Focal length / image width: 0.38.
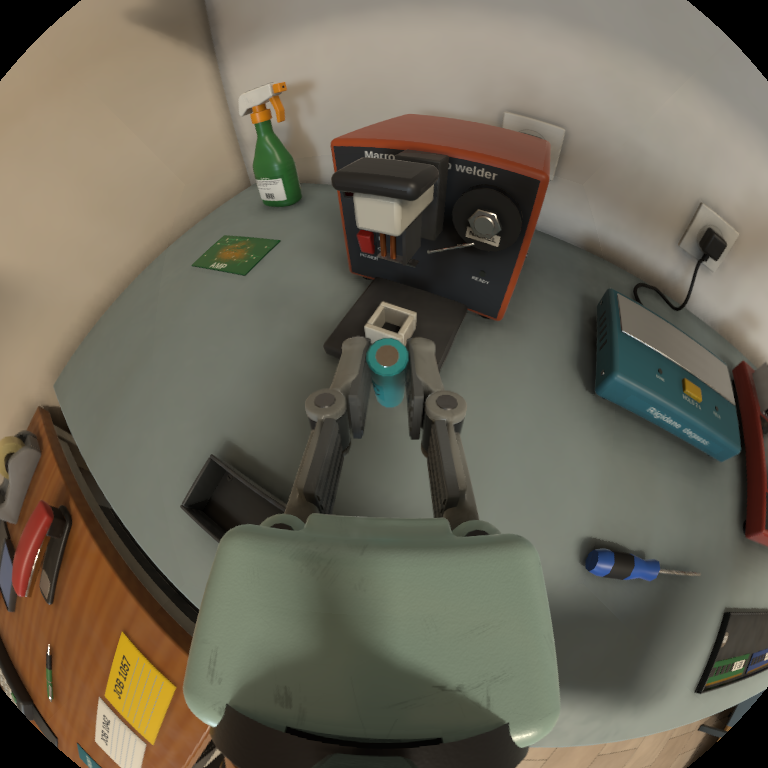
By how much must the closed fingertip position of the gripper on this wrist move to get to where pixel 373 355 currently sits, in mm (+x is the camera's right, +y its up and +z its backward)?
(-6, 8, 11)

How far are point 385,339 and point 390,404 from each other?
0.058 metres

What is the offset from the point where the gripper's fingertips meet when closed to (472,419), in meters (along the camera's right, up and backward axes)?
(0.069, -0.032, -0.091)

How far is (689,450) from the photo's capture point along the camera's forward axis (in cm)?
19.0

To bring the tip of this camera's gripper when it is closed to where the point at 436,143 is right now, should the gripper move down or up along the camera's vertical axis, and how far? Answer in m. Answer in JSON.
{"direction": "up", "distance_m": 0.166}

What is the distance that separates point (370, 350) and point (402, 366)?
0.015 m

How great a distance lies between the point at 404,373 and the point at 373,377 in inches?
0.57

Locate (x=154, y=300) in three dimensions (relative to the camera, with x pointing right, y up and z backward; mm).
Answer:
(-341, 124, -333)

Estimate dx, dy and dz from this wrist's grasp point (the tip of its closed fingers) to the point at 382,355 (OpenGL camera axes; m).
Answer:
(-0.003, 0.008, 0.012)

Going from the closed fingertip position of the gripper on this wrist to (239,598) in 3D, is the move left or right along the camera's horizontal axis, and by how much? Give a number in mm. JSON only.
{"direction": "left", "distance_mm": 29}

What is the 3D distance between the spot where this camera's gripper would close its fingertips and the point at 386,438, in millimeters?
98

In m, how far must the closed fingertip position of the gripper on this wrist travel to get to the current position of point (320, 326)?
0.168

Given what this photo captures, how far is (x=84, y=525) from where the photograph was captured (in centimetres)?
17.4

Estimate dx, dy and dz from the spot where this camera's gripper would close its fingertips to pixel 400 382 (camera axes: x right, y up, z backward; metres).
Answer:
(0.006, -0.003, -0.002)

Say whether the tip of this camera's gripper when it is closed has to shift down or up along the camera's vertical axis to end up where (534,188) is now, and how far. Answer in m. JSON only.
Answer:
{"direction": "up", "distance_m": 0.124}

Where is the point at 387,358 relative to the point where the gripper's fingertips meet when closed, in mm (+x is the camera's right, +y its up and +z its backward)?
(0, 7, 12)

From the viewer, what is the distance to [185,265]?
0.369 metres

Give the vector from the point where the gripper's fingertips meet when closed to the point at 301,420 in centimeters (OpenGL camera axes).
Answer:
(-6.9, -3.4, -9.7)

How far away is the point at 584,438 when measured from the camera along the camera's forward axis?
21.2 cm

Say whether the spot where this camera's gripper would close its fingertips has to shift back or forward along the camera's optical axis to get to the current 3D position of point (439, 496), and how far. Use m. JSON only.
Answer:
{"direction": "back", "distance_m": 0.054}
